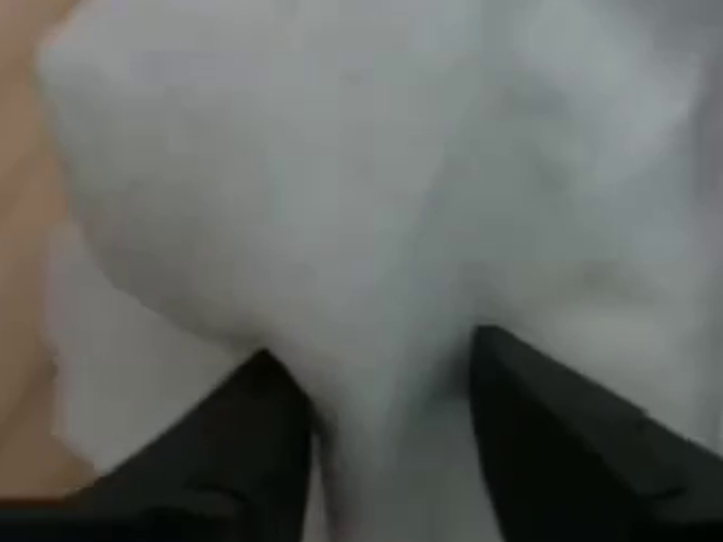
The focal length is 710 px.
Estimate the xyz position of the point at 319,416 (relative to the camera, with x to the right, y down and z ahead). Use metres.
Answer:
(-0.006, 0.021, 0.102)

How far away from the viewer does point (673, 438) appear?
0.235ft

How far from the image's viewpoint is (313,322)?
105 millimetres

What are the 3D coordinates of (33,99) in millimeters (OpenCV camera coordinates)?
(-86, -45, 181)

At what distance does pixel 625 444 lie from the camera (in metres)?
0.070

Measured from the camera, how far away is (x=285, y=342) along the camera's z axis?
0.330ft

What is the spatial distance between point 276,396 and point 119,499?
25 millimetres

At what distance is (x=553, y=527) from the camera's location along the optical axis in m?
0.080

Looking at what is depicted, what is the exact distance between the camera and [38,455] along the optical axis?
0.158 meters

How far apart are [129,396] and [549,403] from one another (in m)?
0.109

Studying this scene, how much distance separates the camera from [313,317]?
105 mm

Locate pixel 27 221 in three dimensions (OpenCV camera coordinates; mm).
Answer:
(-83, -12, 172)

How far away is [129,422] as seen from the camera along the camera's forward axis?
0.159 meters

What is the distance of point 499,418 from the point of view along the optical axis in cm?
9.4

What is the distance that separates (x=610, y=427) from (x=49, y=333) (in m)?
0.135
